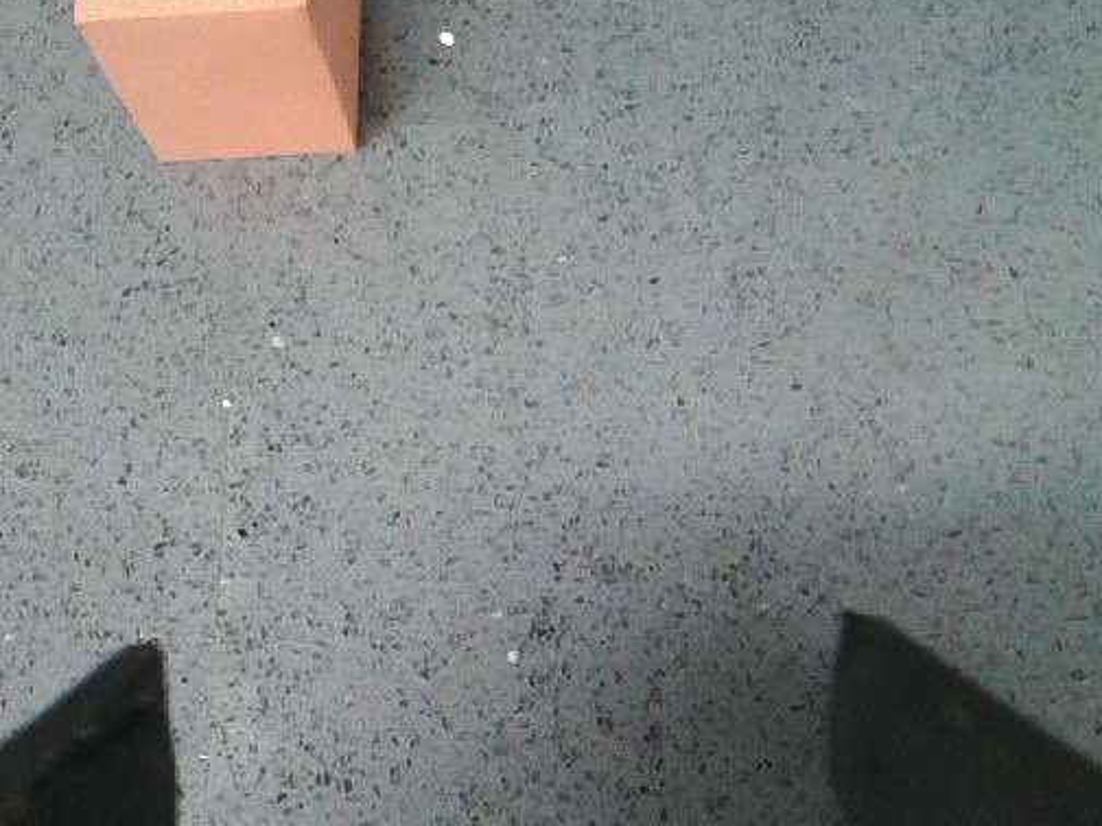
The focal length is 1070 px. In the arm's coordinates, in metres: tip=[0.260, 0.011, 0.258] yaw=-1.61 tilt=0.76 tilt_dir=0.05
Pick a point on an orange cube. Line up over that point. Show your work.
Orange cube: at (219, 20)
Going straight down, the gripper lands at: (562, 797)
Error right in the image ~ -0.077 m
Error up in the image ~ 0.183 m
Image right, in the arm's axes = (cos(yaw), sin(yaw)) = (cos(-1.61), sin(-1.61)) = (-0.039, -0.999)
Image up, in the arm's axes = (-sin(yaw), cos(yaw)) = (0.999, -0.039)
Move = error right * image right + error up * image up = -0.077 * (-0.039, -0.999) + 0.183 * (0.999, -0.039) = (0.186, 0.070) m
Target = tip + move = (0.260, 0.011) + (0.186, 0.070) = (0.446, 0.081) m
Length of the move = sqrt(0.186**2 + 0.070**2) = 0.199 m
Lined up before moving (within 0.02 m)? 0.199 >= 0.02, so no
